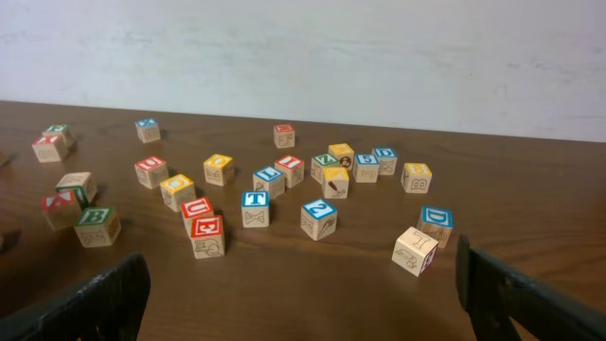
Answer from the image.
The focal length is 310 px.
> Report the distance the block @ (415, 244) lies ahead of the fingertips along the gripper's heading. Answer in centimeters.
around 17.0 cm
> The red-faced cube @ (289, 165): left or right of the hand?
left
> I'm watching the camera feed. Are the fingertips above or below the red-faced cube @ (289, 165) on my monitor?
below
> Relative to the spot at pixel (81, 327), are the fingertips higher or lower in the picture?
higher
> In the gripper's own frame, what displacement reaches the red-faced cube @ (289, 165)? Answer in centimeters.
left: 1.7 cm, down: 9.6 cm, forward: 30.8 cm
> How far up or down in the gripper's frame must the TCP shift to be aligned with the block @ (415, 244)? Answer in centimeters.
down: 12.0 cm
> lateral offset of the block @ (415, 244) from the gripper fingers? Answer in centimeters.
right: 11.1 cm
